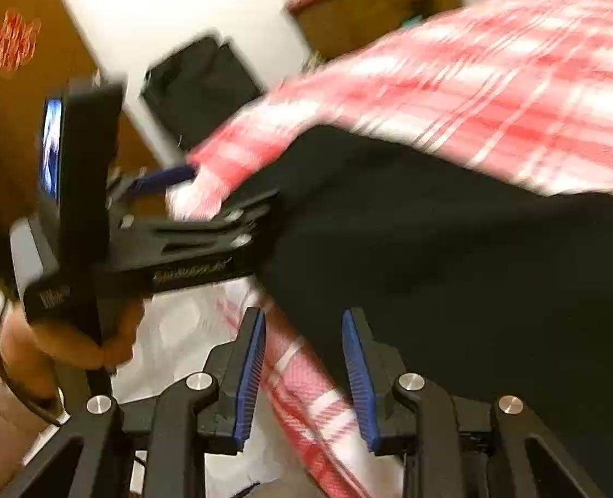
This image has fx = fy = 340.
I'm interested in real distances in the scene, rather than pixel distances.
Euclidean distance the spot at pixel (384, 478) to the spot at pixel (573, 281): 11.5 cm
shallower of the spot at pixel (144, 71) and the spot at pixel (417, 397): the spot at pixel (417, 397)
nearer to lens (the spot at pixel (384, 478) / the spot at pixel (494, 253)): the spot at pixel (384, 478)
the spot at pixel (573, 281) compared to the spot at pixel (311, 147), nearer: the spot at pixel (573, 281)
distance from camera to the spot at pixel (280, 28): 175.1 cm
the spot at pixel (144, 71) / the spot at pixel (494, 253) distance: 194.9 cm
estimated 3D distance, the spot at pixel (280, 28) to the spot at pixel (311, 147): 198.1 cm
